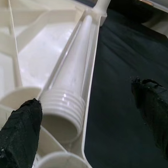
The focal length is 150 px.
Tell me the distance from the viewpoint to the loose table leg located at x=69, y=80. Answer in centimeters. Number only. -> 16.5
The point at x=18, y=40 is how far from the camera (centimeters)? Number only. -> 21.6
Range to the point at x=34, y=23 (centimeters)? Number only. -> 28.5
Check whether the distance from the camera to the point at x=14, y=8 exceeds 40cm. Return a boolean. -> False
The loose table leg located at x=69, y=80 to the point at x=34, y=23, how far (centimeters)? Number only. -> 18.7
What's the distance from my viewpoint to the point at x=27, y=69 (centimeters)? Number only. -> 19.8
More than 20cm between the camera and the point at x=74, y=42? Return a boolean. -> True
